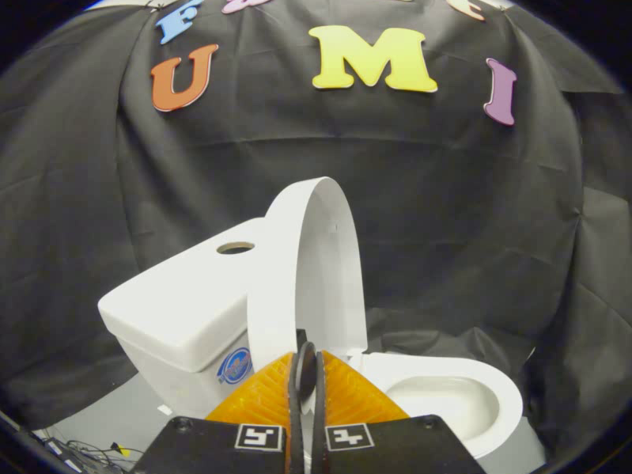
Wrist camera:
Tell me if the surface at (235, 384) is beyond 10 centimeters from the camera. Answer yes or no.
yes
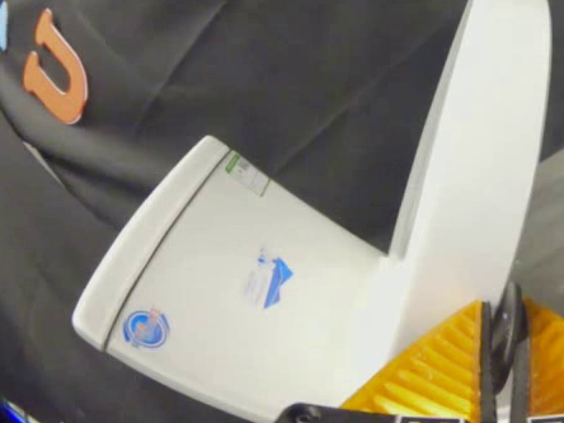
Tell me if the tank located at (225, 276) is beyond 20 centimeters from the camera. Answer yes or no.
yes
